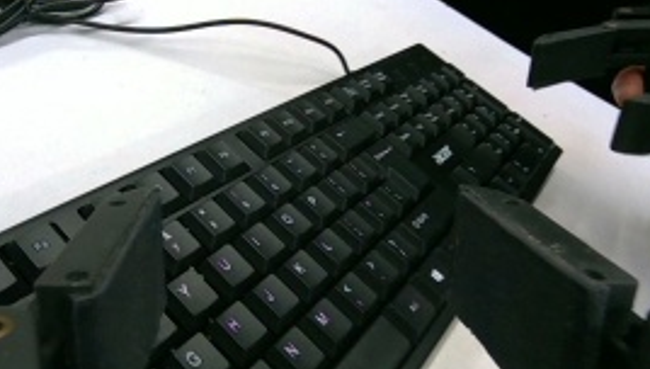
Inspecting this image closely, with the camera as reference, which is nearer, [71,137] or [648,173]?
[71,137]

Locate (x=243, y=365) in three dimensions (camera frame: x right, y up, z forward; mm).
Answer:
(-26, -58, 167)

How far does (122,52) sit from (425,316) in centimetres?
20.9

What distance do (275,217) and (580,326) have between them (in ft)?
0.484

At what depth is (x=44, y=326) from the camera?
2.55 inches

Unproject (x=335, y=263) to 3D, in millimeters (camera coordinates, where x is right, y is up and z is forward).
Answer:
(4, -31, 209)

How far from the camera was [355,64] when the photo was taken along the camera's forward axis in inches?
14.80

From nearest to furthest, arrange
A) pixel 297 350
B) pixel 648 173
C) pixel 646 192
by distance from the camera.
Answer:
pixel 297 350
pixel 646 192
pixel 648 173

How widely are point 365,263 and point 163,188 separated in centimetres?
8.5

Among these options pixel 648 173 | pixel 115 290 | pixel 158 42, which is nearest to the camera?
pixel 115 290

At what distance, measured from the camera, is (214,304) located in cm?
17.3

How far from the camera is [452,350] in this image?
9.07 inches

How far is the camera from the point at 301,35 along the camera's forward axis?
0.322 m

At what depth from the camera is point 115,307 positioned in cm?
7.1

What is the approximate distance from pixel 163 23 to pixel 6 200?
17.0cm

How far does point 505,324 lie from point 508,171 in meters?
0.247

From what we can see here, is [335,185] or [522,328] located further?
[335,185]

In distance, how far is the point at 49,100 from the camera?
235 mm

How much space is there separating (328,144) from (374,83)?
78 mm

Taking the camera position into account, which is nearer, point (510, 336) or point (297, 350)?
point (510, 336)

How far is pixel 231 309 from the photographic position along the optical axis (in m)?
0.173

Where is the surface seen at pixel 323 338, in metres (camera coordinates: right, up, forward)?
(-0.001, -0.054, 0.184)

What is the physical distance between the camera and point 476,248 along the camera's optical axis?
0.317 ft
